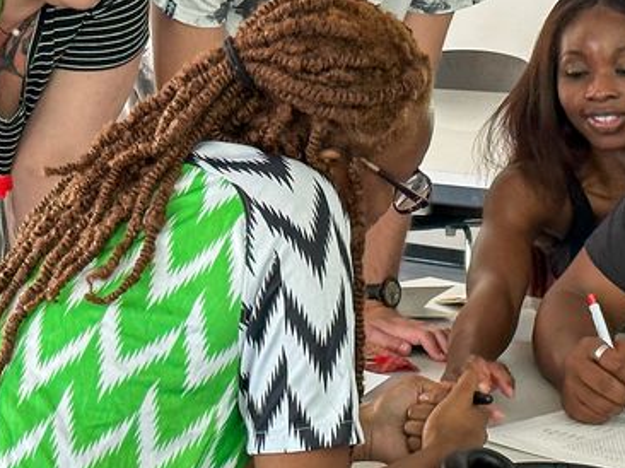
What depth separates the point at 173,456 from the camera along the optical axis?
5.40 ft

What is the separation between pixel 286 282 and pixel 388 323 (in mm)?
1060

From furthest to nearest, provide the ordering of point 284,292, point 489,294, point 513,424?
point 489,294 → point 513,424 → point 284,292

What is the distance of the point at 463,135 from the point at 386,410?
9.94 feet

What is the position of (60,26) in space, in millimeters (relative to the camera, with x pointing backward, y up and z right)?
(-2297, 275, -334)

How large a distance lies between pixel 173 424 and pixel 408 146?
0.38 m

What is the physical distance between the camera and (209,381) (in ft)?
5.33

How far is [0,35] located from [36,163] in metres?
0.21

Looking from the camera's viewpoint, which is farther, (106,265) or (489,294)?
(489,294)

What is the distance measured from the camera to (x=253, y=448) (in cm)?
163

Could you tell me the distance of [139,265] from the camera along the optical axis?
161 cm

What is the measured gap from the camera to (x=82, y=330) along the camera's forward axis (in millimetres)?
1619

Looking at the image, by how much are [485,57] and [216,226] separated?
337 centimetres

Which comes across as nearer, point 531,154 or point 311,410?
point 311,410

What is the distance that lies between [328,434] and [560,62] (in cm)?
144

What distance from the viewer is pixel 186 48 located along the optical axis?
262 centimetres

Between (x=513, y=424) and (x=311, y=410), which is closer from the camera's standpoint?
(x=311, y=410)

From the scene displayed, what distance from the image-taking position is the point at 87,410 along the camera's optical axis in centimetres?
161

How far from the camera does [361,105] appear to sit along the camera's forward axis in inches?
66.4

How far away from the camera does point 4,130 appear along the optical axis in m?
2.31

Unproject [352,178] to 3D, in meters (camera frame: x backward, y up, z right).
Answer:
(-1.74, 0.06, 0.04)

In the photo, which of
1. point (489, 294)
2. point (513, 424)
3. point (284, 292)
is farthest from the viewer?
point (489, 294)

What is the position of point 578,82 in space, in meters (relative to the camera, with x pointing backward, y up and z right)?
(-2.88, 0.25, 0.45)
